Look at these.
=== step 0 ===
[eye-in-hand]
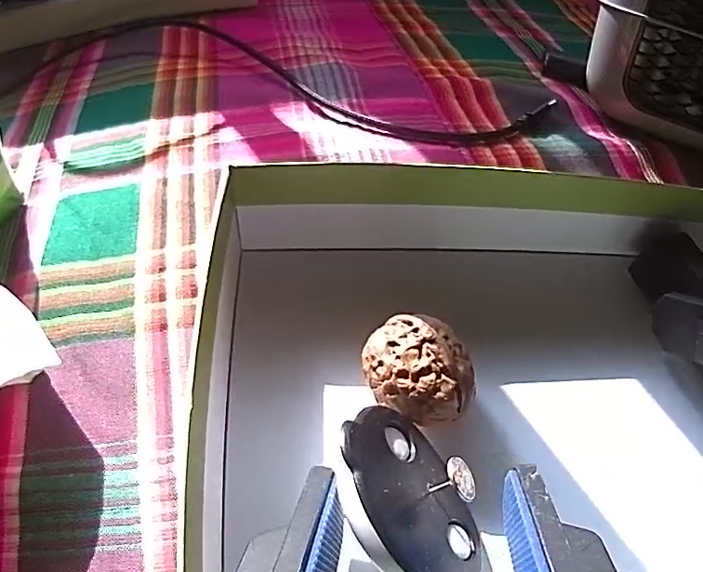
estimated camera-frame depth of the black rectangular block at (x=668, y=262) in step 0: 17 cm
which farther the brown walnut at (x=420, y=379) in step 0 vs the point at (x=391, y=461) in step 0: the brown walnut at (x=420, y=379) in step 0
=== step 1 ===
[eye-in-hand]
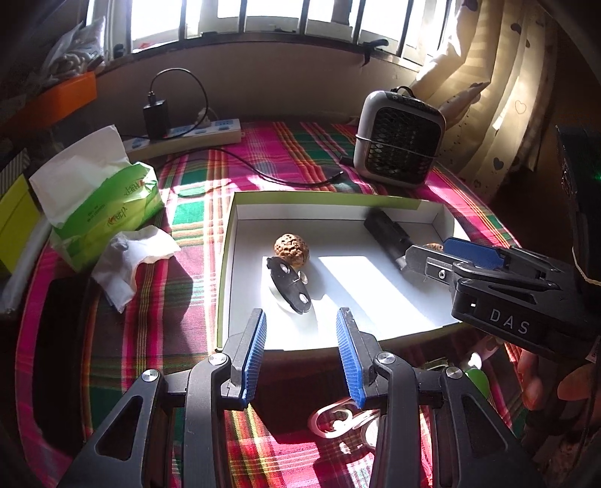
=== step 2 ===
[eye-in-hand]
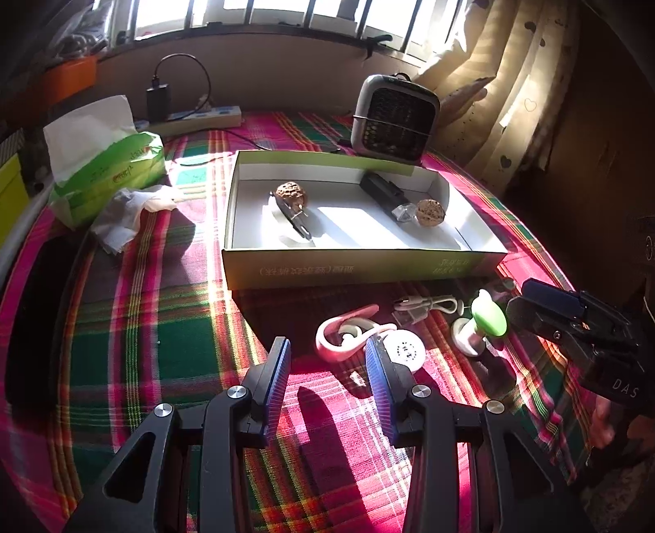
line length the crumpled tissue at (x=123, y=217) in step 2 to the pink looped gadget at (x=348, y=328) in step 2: 21 cm
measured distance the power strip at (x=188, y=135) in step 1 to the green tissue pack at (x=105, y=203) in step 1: 21 cm
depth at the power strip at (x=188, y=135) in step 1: 32 cm
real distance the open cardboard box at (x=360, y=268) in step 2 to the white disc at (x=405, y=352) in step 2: 6 cm
